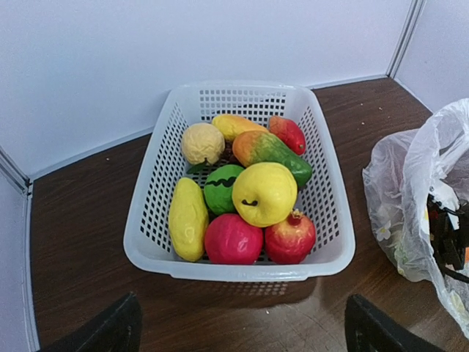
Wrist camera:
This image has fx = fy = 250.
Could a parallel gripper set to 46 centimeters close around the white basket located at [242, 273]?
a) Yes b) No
a
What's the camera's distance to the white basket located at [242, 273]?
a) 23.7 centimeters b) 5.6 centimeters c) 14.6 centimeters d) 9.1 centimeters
a
